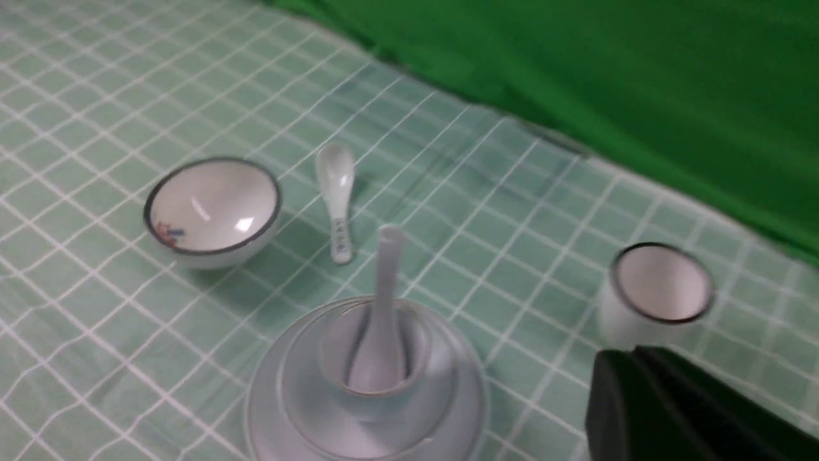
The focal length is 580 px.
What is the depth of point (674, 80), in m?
0.550
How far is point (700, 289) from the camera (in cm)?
44.6
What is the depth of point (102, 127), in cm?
62.3
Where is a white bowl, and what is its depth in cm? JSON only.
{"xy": [214, 202], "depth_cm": 52.8}
